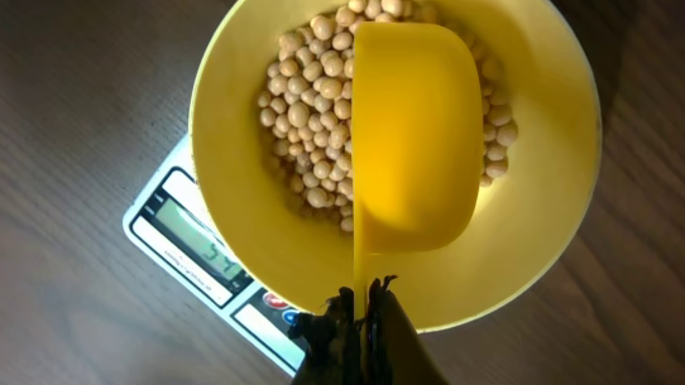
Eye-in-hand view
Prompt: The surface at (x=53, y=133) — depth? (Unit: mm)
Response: Depth: 224 millimetres.

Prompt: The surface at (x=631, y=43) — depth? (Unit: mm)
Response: Depth: 171 millimetres.

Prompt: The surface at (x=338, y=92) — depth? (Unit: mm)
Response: Depth: 140 millimetres.

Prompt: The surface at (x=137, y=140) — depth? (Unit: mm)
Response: Depth: 219 millimetres.

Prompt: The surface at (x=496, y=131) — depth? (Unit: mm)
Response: Depth: 147 millimetres.

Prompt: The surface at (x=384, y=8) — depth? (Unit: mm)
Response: Depth: 131 millimetres.

